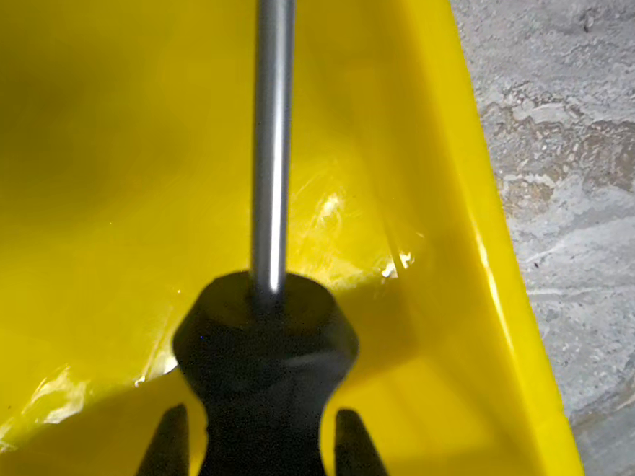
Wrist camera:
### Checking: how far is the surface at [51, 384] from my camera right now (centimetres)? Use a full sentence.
In camera coordinates, the surface at [51, 384] has a depth of 17.2 cm.

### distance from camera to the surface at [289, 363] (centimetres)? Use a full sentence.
The picture puts the surface at [289, 363] at a depth of 7.1 cm.

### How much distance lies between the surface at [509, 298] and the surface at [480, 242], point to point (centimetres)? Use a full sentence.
A string stretched from the surface at [509, 298] to the surface at [480, 242] would measure 1.6 cm.

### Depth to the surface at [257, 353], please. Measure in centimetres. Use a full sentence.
In this image, the depth of the surface at [257, 353] is roughly 7.1 cm.

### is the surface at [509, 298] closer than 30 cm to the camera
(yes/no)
yes

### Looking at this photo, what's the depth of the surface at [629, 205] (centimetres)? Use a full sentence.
As far as I can tell, the surface at [629, 205] is 21.3 cm from the camera.

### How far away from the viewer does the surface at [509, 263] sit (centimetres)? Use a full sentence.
Along the camera's viewing axis, the surface at [509, 263] is 12.2 cm out.

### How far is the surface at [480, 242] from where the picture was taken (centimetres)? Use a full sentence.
The z-distance from the camera to the surface at [480, 242] is 11.9 cm.

